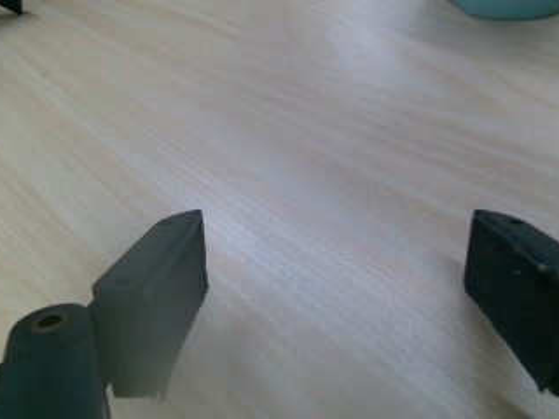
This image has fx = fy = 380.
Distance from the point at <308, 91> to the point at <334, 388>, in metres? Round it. 0.12
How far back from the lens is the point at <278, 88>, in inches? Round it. 7
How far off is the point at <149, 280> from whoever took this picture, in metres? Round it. 0.07
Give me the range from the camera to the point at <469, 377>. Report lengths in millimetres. 94
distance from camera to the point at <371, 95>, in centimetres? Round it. 15
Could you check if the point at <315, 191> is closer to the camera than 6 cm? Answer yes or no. no
